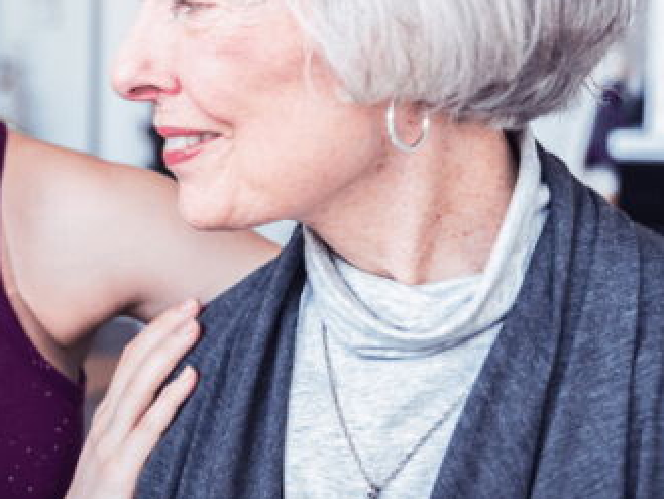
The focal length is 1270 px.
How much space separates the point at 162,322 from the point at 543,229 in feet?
1.17

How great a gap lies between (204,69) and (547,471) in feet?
1.26

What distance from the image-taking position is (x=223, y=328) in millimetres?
1157

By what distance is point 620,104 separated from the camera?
13.5 ft

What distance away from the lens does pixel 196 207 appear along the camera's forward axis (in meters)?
1.01

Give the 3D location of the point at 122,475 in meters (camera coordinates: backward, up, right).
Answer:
(-1.13, -0.20, -0.18)

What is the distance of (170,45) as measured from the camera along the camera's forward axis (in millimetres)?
972

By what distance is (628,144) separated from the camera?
358cm

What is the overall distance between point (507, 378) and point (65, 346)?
0.60m

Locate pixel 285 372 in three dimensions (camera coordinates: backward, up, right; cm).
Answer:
(-112, -11, -4)

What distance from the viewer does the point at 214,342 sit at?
1.15 metres

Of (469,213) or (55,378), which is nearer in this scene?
(469,213)

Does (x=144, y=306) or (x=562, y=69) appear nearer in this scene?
(x=562, y=69)

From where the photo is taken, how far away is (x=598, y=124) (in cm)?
430

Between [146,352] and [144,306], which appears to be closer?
[146,352]

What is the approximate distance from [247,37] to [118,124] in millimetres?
4407

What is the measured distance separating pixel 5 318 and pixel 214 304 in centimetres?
28

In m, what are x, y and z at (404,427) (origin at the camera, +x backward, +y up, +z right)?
(-1.07, -0.14, 0.05)

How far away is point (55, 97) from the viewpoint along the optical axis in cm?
502

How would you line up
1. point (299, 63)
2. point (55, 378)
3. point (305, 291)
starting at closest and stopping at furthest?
1. point (299, 63)
2. point (305, 291)
3. point (55, 378)

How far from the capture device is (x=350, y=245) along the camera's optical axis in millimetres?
1064

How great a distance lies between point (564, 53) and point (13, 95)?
13.1 feet

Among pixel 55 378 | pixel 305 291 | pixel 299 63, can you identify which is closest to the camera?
pixel 299 63
